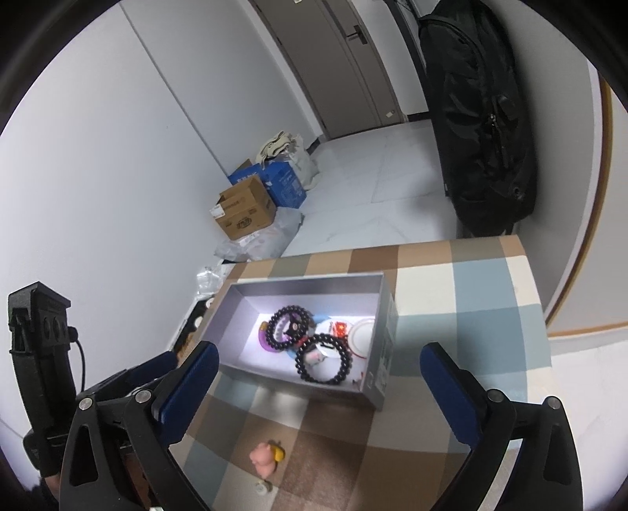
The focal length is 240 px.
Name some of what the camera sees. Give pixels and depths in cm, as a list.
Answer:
- small pink figure charm (263,456): 15.7 cm
- open grey box (306,283): 23.0 cm

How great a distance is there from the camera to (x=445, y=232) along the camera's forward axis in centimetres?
83.9

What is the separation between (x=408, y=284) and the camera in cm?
24.7

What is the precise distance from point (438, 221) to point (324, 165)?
3.961 feet

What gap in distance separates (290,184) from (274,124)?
78.1cm

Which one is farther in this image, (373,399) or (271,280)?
(271,280)

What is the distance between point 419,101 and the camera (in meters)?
1.699

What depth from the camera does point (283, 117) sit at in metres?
1.792

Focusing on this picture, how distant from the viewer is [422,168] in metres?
1.224

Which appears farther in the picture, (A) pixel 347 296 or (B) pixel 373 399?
(A) pixel 347 296

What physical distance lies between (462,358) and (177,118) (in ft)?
4.815

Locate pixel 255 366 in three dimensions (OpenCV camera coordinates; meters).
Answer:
(-0.073, 0.105, 0.253)

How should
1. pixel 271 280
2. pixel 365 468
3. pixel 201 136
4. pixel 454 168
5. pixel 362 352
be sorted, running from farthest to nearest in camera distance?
1. pixel 201 136
2. pixel 454 168
3. pixel 271 280
4. pixel 362 352
5. pixel 365 468

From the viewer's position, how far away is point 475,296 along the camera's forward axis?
19.8 centimetres

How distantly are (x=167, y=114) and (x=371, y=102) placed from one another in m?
1.826

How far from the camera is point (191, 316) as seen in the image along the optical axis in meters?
1.033

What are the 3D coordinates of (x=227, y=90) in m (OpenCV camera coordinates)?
(-0.637, -1.239, 1.211)

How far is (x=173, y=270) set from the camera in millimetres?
982
